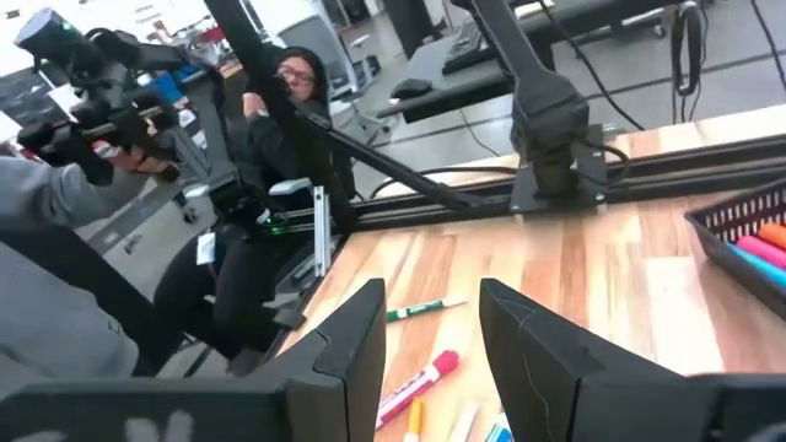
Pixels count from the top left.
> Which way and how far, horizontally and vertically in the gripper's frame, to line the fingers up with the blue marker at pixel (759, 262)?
right by 29.1 centimetres, down by 9.0 centimetres
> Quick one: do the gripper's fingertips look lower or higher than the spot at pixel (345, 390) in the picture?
higher
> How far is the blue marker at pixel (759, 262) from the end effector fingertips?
36.3 centimetres
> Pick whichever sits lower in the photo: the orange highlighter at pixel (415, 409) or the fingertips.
the orange highlighter at pixel (415, 409)
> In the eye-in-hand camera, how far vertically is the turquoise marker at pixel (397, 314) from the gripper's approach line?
down by 23.1 centimetres
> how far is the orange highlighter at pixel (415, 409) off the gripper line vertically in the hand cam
down by 25.1 centimetres
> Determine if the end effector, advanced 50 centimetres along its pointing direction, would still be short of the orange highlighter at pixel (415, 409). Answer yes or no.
no
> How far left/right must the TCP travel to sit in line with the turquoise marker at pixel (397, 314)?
left by 0.8 centimetres
